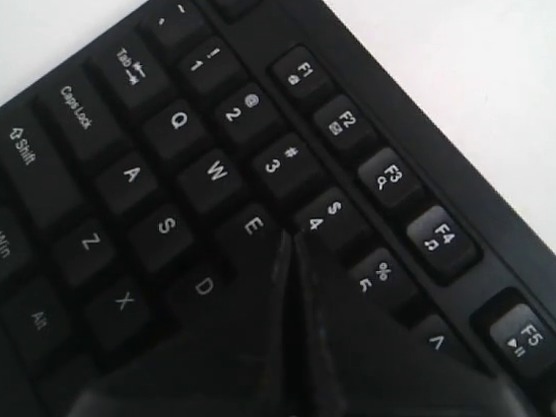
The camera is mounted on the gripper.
[request] Which way and how far, horizontally and vertically, to line the fingers up with the keyboard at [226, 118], in cm?
[reply] To face the keyboard head-on, the hand should translate 2 cm to the left and 3 cm up.
[request] Is the keyboard still farther away than 1.9 cm along the line the tool tip is pointing? (Y/N)
[reply] Y.
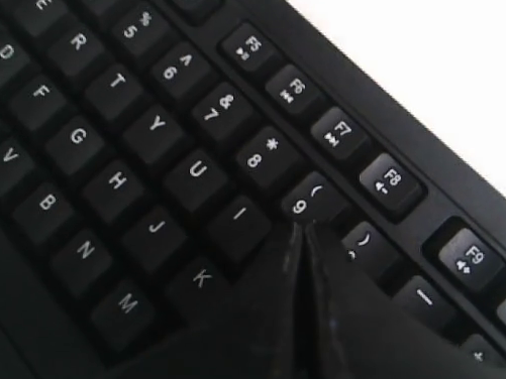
[request] Which way and how far, horizontally and vertically, to line the fingers up with the keyboard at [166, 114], in cm?
[reply] To face the keyboard head-on, the hand should translate 4 cm to the left and 3 cm up.
[request] Is the keyboard still farther away than 1.7 cm along the line the tool tip is pointing? (Y/N)
[reply] Y.
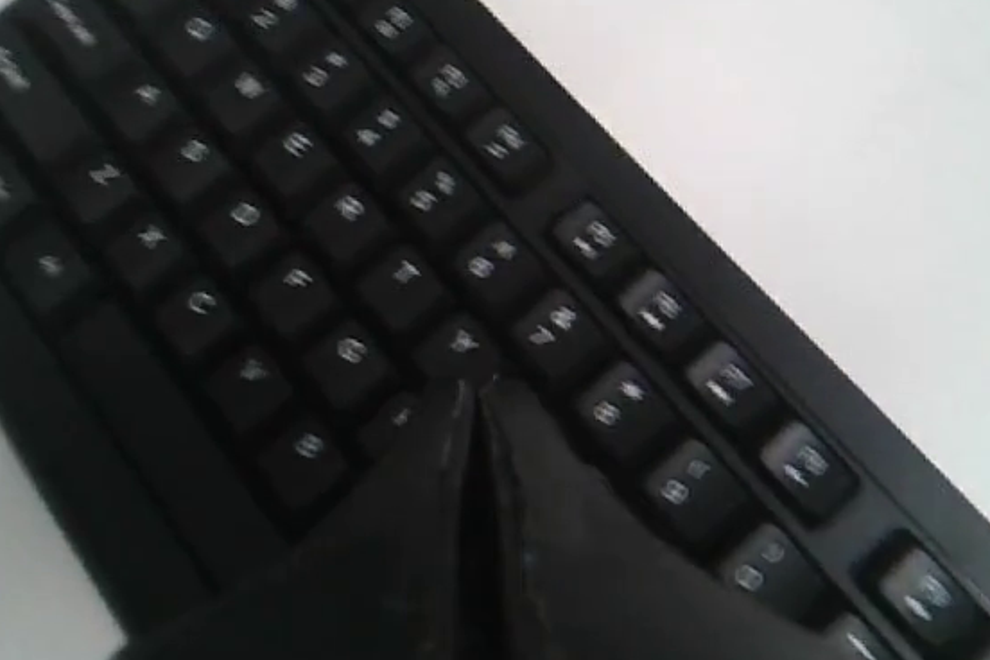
[request] Which way and how far, horizontally and vertically, to line the fingers up with the keyboard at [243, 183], in cm?
[reply] To face the keyboard head-on, the hand should translate 5 cm to the left and 2 cm up.
[request] Is the keyboard still farther away than 15 cm along the line the tool tip is pointing? (Y/N)
[reply] N.
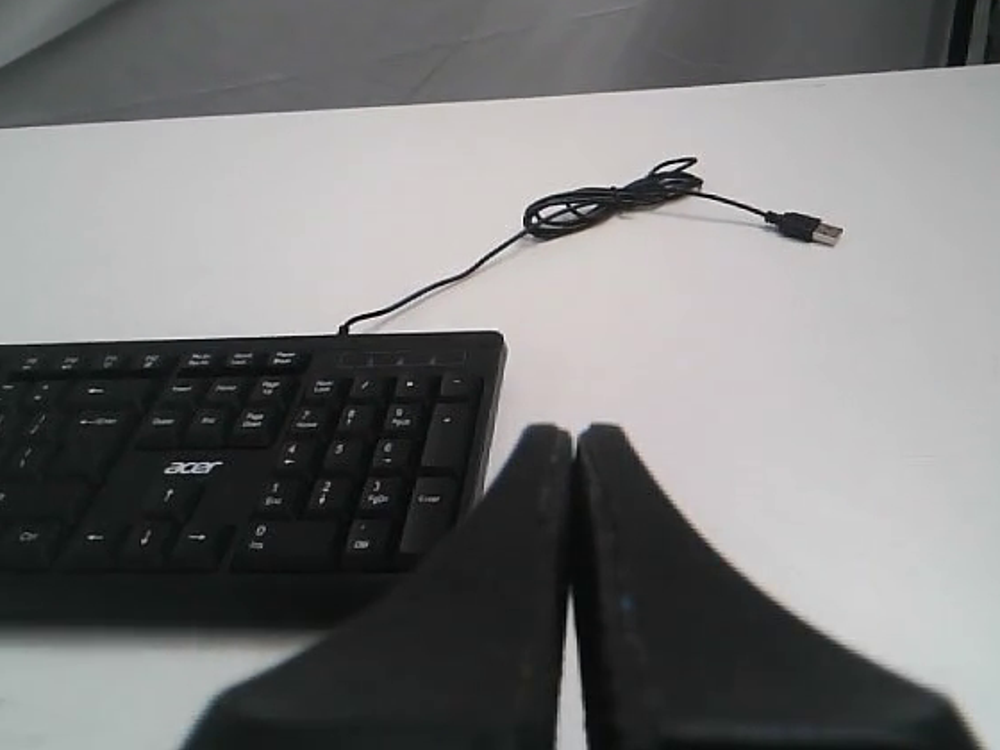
[request] Is the keyboard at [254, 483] still farther away than 8.8 cm along the line the tool tip is pointing? (Y/N)
[reply] Y.
